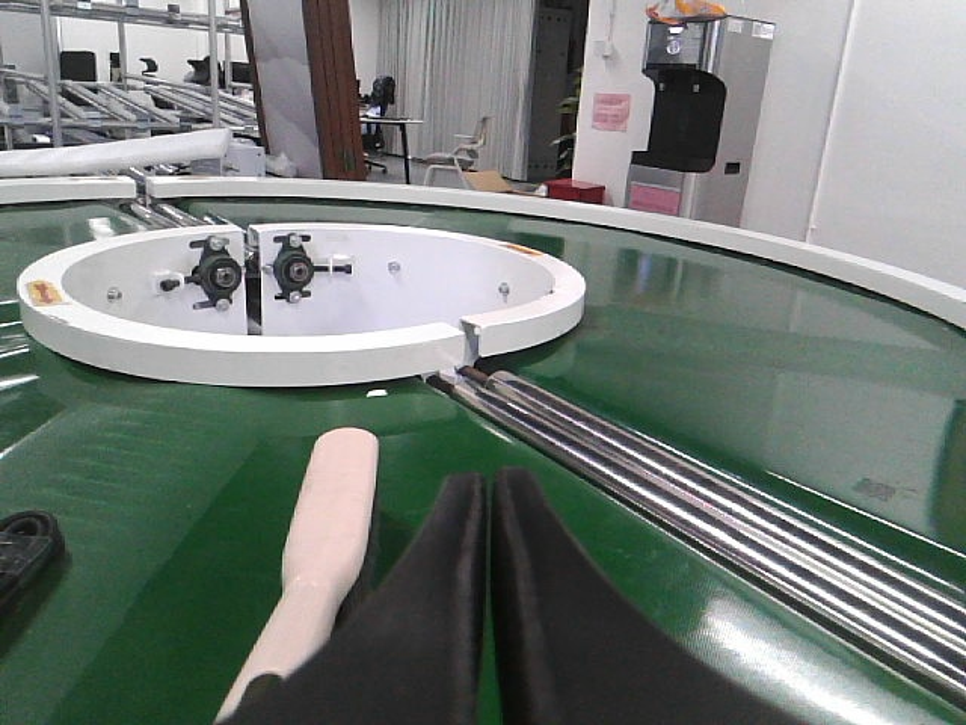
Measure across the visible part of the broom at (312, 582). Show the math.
Actual size ≈ 3.1 cm
Opposite edges: (281, 571), (346, 595)
Size in pixels = √((346 − 281)² + (595 − 571)²) = 69 px
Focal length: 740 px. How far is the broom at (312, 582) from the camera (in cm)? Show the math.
Depth = focal length × actual size ÷ size in pixels = 740 × 3.1 ÷ 69 = 33.2 cm
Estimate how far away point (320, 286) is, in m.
1.141
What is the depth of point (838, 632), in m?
0.387
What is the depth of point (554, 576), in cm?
8.4
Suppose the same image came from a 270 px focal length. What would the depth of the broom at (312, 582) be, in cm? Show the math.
Depth = focal length × actual size ÷ size in pixels = 270 × 3.1 ÷ 69 = 12.1 cm
